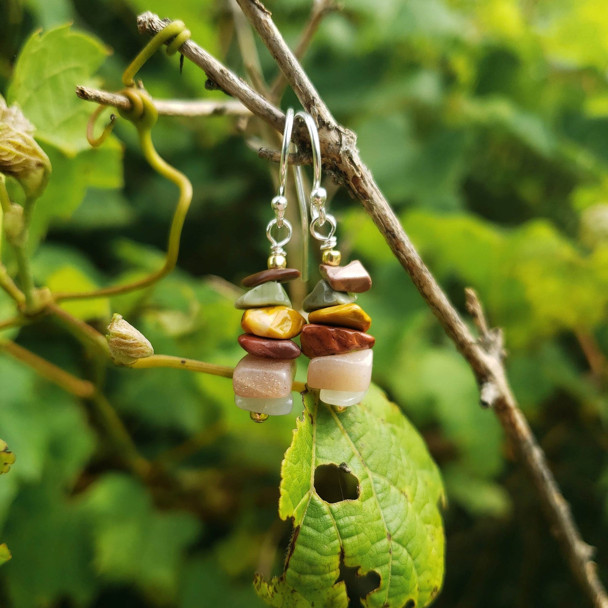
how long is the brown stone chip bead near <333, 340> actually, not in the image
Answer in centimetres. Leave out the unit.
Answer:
1.0
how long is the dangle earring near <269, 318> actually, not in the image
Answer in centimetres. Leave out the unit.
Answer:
4.2
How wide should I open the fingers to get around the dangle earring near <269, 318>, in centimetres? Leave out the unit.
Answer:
1.0
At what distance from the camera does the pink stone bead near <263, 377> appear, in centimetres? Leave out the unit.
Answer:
10.3
